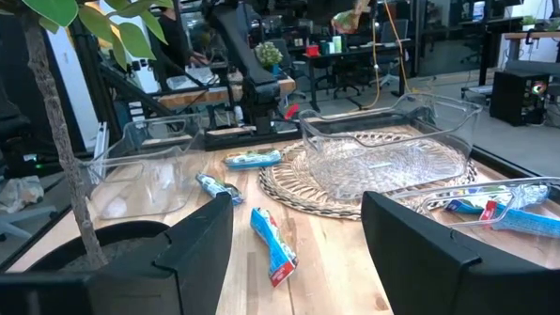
<question>What's the depth of the wood table at (343, 272) in this frame? Roughly is fine.</question>
<answer>332 millimetres</answer>
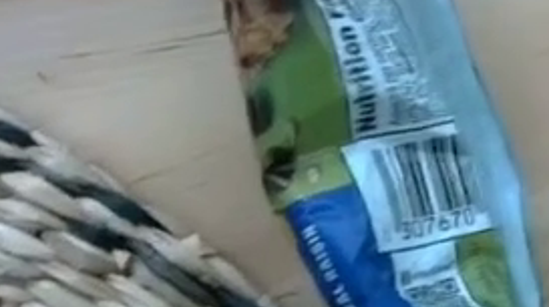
<question>What's the depth of the surface at (131, 45) in this frame? Roughly is fine.</question>
<answer>137 millimetres</answer>
